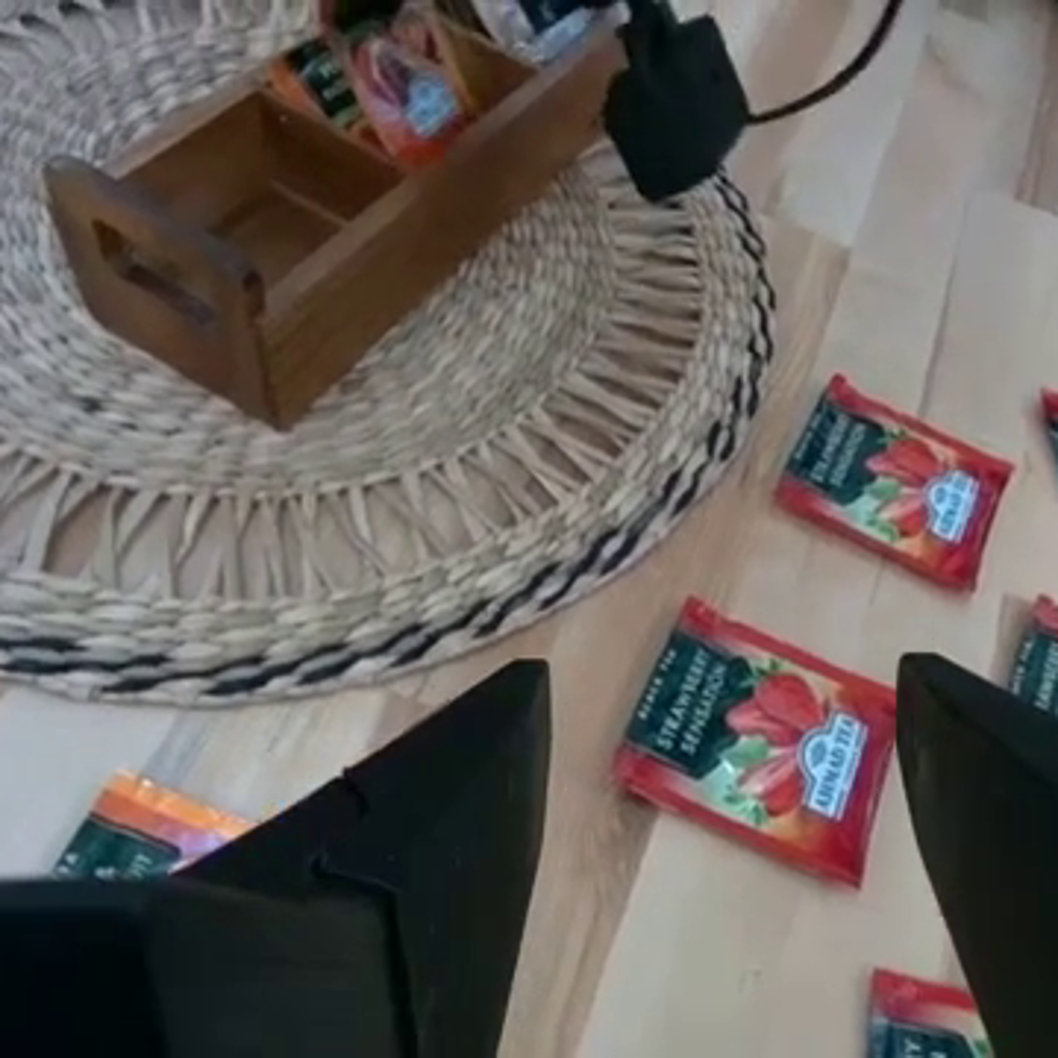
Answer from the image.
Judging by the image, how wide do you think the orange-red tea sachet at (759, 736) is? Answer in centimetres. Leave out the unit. 7.5
